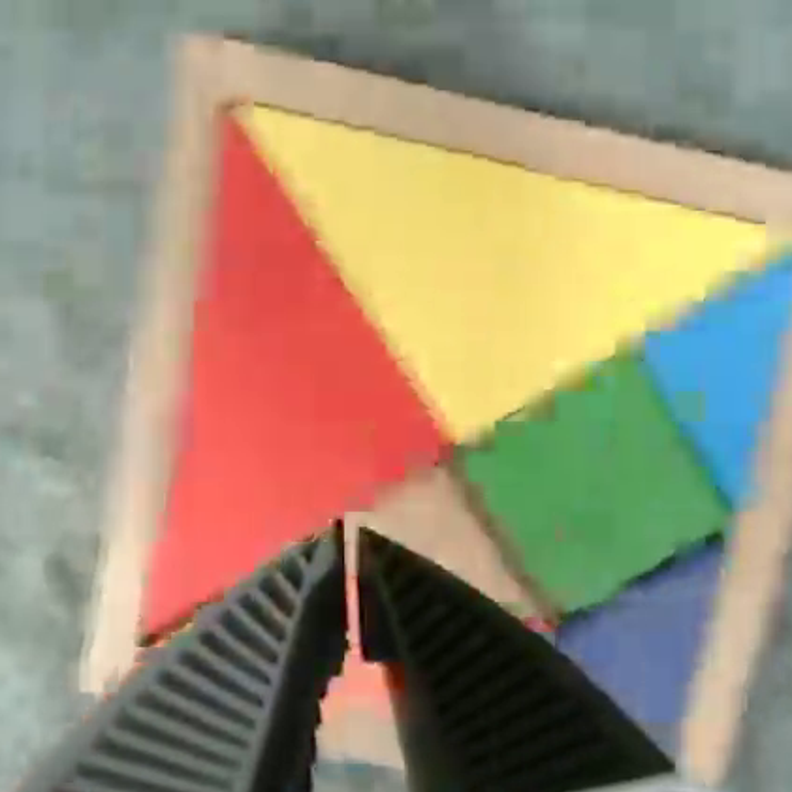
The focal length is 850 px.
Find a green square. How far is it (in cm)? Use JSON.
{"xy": [591, 480], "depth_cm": 15.3}
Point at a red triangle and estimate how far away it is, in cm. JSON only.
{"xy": [303, 414], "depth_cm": 15.6}
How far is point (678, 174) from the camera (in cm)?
14.2
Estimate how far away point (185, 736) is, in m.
0.088
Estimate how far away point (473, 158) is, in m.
0.145
